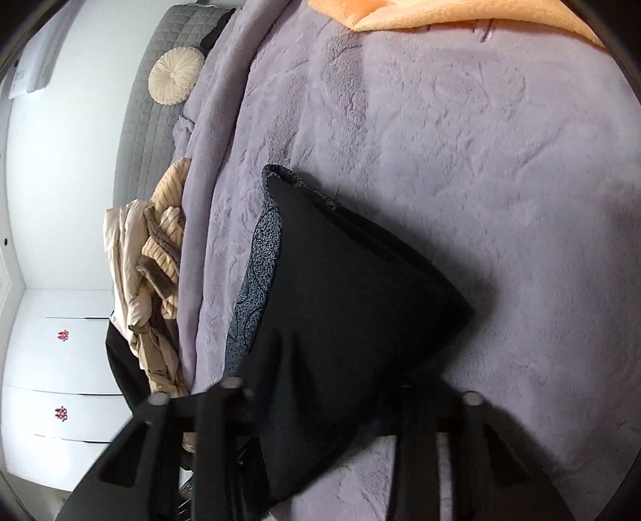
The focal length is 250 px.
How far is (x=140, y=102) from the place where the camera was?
0.942m

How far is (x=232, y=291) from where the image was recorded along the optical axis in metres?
0.235

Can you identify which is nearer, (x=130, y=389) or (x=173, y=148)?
(x=130, y=389)

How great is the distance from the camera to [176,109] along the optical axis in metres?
1.068

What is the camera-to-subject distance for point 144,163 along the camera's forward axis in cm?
121.4

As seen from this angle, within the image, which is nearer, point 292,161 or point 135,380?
point 292,161

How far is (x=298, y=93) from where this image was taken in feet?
0.476

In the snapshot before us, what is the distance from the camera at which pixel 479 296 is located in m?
0.066

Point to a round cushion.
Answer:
[176, 76]

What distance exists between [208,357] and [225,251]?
182 millimetres

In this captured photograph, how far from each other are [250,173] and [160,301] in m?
0.554

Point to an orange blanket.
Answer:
(441, 16)

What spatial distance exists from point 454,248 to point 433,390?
4.8 centimetres

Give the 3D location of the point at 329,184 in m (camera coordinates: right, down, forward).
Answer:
(0.008, -0.048, 0.129)

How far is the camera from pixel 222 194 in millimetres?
255

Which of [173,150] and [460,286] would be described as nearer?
[460,286]

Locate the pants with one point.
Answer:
(344, 280)

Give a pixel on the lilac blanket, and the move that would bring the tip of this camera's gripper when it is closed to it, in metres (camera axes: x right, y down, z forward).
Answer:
(501,180), offset (0.056, -0.065, -0.074)

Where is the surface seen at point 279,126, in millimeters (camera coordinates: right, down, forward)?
(-27, -111, 163)

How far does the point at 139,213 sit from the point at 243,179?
1.761 feet

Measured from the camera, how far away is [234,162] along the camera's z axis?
0.228m
